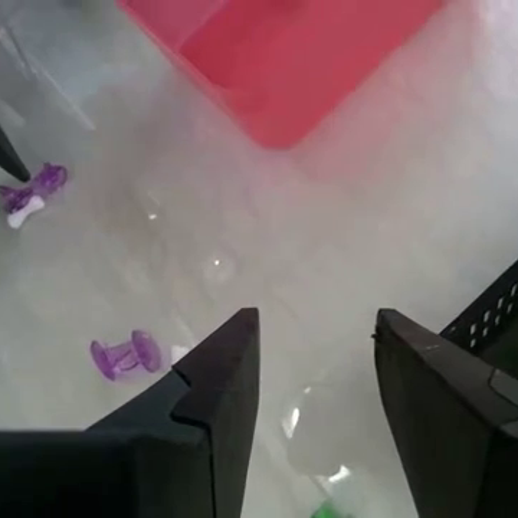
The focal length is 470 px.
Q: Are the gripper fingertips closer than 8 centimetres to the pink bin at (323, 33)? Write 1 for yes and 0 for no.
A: 0
